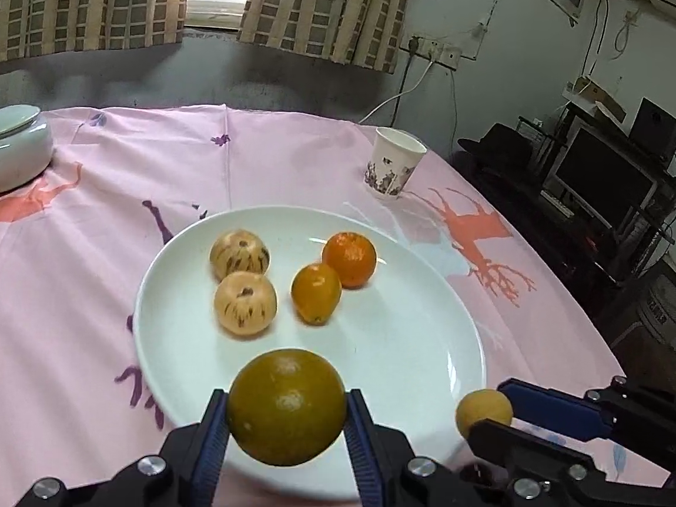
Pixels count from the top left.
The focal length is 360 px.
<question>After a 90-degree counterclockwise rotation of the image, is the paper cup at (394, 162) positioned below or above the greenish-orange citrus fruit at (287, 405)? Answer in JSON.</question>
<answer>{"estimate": "above"}</answer>
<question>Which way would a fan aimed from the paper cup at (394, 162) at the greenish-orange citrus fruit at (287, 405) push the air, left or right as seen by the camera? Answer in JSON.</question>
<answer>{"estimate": "left"}</answer>
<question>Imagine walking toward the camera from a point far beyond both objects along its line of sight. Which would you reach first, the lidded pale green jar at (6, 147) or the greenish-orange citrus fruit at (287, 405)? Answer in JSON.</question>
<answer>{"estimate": "the lidded pale green jar"}</answer>
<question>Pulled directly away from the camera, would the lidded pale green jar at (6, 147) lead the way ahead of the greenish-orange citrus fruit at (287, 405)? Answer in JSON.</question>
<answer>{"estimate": "yes"}</answer>
